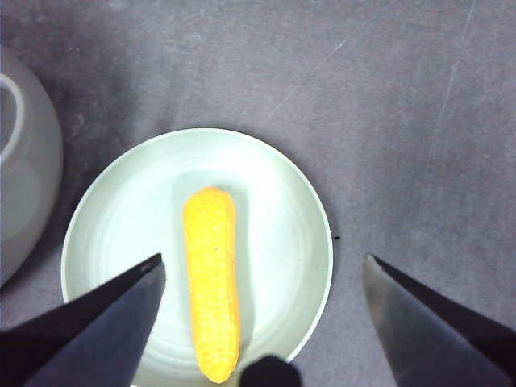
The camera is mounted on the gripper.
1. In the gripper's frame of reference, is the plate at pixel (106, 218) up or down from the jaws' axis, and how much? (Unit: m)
0.054 m down.
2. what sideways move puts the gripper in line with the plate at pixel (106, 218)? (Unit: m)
0.128 m to the left.
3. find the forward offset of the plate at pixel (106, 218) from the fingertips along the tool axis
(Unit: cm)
15.3 cm.
